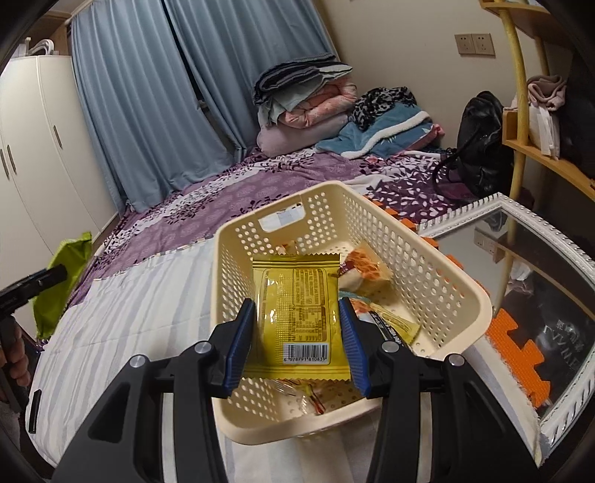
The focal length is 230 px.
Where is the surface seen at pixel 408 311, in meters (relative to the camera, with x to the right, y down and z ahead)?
(0.123, 0.073, 0.225)

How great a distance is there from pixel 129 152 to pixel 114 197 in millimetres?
342

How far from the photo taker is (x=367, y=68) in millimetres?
1027

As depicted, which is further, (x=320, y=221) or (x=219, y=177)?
(x=219, y=177)

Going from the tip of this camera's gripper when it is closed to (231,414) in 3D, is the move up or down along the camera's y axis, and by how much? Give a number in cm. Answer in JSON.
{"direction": "down", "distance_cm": 7.0}

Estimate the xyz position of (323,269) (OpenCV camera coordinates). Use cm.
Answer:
(1.5, 1.4, 12.7)

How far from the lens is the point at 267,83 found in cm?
93.3

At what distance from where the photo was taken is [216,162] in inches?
54.30

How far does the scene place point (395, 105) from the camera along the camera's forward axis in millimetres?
860

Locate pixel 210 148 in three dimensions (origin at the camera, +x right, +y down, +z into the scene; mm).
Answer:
(-560, -628, 1320)

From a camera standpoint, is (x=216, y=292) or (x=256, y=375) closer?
(x=256, y=375)

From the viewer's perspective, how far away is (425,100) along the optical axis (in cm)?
77.2

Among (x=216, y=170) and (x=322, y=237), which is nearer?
(x=322, y=237)

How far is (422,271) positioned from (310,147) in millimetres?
1174

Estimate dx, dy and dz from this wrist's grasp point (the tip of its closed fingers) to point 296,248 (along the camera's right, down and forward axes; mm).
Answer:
(-1, -31, 228)

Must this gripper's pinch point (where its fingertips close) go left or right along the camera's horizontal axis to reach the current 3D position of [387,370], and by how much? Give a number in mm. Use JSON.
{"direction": "right", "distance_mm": 30}

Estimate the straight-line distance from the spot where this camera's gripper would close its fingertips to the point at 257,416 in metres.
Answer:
0.103

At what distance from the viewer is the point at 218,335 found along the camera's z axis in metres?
0.082

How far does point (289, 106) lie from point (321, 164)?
38.7cm

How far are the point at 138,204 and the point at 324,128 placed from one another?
4.450 ft

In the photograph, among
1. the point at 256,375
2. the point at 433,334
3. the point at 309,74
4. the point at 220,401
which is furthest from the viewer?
the point at 309,74

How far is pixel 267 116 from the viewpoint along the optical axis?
1123mm

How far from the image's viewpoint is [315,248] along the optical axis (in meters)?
0.366

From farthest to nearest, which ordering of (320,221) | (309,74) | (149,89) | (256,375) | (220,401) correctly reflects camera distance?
(149,89)
(309,74)
(320,221)
(220,401)
(256,375)

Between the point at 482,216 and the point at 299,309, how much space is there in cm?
42.7

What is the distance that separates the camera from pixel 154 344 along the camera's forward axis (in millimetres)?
301

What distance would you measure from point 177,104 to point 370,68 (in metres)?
1.211
